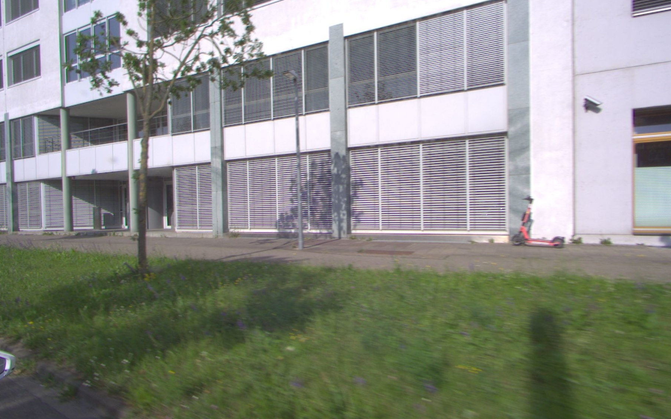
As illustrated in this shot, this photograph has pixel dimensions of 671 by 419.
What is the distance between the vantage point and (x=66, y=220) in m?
19.5

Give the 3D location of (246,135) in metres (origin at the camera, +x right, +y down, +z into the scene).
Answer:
(-3.41, -2.72, 14.10)

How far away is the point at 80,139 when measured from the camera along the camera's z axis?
24.0 meters

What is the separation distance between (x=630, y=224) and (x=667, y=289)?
5555 mm

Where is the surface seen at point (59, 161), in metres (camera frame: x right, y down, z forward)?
(-14.81, -2.48, 19.81)

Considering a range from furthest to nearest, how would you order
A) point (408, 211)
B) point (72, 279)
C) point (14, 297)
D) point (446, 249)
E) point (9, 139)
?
point (9, 139) > point (408, 211) > point (446, 249) > point (72, 279) > point (14, 297)

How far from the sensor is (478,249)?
895cm

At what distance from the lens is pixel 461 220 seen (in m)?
10.8

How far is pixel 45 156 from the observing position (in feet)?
67.1

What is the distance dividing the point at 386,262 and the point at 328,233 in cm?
563

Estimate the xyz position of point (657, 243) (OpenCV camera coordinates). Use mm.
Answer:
(7570, 777, 8513)

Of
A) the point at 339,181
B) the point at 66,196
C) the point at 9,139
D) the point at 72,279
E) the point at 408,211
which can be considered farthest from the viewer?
the point at 9,139

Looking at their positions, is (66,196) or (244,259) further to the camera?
(66,196)

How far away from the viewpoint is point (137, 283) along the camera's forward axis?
6216 mm

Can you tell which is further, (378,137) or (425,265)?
(378,137)

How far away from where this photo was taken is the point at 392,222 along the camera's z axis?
11733mm

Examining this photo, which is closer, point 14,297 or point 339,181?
point 14,297

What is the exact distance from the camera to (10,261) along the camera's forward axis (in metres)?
9.19

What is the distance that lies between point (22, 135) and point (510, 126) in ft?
97.0

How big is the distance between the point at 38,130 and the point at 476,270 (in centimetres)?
2478

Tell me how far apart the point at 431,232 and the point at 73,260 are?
946 cm

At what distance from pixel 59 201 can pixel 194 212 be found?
11324mm

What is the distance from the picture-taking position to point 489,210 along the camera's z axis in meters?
10.4
